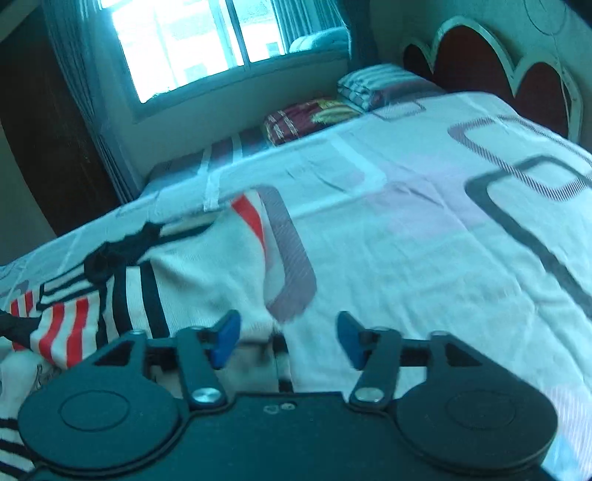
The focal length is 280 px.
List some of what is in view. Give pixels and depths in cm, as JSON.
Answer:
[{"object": "striped garment", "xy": [192, 266], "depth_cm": 28.3}, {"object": "sheet", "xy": [407, 222], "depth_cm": 27.1}, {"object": "black garment", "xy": [122, 248], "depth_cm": 36.5}]

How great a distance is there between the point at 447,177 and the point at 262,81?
5.765 ft

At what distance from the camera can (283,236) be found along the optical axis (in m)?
0.304

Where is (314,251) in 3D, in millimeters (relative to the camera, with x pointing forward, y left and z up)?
(274, -25, 1)

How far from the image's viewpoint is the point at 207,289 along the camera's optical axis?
0.823 ft

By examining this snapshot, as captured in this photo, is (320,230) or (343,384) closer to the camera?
(343,384)

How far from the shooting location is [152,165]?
176.3cm

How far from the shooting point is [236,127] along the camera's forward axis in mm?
1781

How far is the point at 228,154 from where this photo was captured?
152.2cm

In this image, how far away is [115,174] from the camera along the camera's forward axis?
63.77 inches

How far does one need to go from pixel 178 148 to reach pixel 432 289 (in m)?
1.968

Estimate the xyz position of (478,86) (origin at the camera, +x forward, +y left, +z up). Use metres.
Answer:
(1.036, -1.041, 0.917)

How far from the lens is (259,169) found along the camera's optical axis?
0.463 m

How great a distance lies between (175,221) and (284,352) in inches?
11.09

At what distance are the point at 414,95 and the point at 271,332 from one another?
144.0cm

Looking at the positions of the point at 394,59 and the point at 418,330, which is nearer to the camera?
the point at 418,330

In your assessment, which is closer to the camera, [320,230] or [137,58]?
[320,230]

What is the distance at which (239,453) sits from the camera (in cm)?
4.0
